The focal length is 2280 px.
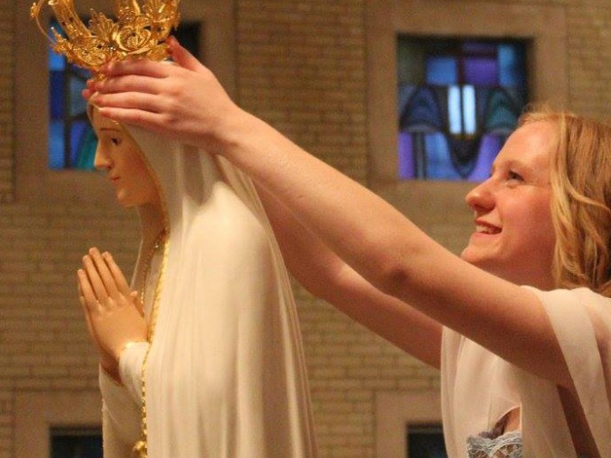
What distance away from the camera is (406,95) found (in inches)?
545

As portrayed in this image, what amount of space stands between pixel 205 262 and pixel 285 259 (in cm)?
78

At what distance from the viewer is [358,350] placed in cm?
1290

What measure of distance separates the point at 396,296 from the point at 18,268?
8588 millimetres

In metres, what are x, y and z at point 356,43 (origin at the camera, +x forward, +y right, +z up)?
(13.35, 0.30, 1.09)

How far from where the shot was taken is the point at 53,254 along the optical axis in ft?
40.5

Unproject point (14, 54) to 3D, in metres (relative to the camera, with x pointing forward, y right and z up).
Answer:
(12.45, -1.59, 0.95)

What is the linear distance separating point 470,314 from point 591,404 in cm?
27

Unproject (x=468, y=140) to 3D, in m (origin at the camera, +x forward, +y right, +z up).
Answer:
(14.01, 1.00, 0.55)

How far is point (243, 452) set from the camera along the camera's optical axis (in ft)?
12.8

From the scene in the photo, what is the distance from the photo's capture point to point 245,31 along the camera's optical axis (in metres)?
13.0

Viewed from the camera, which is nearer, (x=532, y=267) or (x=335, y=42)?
(x=532, y=267)

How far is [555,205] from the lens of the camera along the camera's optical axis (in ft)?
13.5

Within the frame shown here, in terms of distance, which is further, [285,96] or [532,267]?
[285,96]

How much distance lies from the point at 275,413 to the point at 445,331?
2.73ft

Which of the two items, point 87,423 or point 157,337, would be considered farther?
point 87,423

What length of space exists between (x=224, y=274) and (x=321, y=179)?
0.34 meters

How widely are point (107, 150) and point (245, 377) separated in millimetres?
741

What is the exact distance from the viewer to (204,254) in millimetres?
4082

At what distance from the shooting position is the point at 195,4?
1291 centimetres

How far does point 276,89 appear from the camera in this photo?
13033mm
